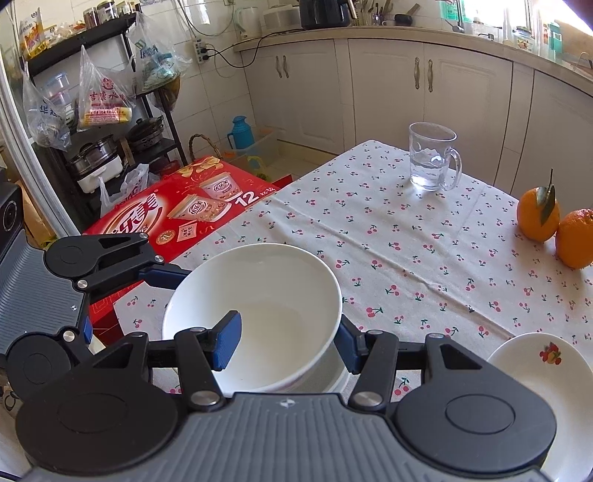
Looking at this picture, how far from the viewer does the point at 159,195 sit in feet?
1.901

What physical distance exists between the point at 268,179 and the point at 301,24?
2.888ft

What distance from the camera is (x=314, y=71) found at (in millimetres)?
1220

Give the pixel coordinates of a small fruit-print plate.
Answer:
[537,371]

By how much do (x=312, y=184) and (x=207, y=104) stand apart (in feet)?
4.817

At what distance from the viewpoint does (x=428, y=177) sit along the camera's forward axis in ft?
1.282

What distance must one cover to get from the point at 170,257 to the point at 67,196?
1049 millimetres

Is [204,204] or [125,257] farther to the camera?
[204,204]

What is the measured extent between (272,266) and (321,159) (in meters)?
1.572

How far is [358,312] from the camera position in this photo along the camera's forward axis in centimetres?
27.6

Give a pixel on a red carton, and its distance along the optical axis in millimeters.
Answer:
[178,211], 521 millimeters

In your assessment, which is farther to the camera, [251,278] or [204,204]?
[204,204]

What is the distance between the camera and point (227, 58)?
4.631ft

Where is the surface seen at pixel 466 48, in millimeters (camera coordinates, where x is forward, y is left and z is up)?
(627, -652, 747)

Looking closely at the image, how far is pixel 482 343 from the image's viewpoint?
220 millimetres

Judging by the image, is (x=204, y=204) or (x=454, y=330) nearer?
(x=454, y=330)

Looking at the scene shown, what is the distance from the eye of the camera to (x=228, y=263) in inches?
6.73

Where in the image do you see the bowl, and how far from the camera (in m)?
(267, 297), 0.174 m

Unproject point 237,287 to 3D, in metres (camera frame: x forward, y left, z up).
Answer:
(0.173, 0.031, -0.021)

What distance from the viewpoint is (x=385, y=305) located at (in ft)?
0.909
